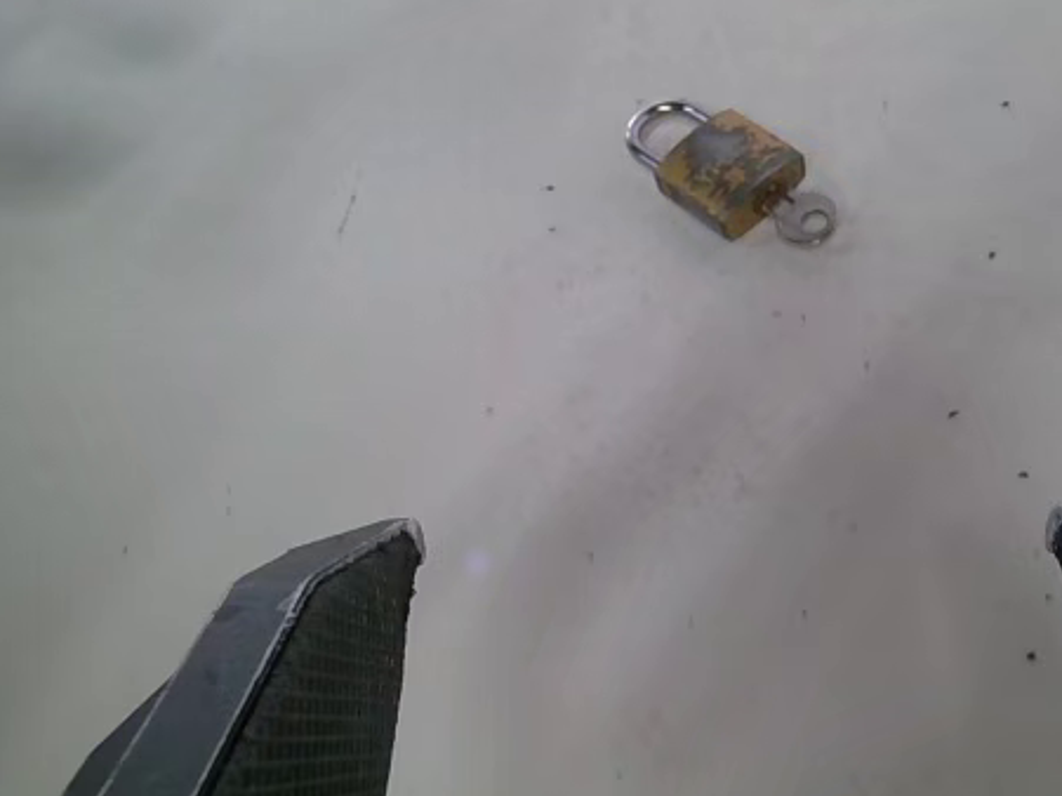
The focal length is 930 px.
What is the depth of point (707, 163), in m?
0.183
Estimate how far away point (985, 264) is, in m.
0.163
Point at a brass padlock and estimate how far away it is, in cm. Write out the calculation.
Location: (731, 170)
Opposite edges: (700, 223), (764, 127)
Size in the image = √((764 - 700)² + (223 - 127)²) = 115 px
Physical size ≈ 2.3 cm
Distance = focal length · physical size / size in the image = 930 · 2.3 / 115 = 18.6 cm
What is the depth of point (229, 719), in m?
0.062
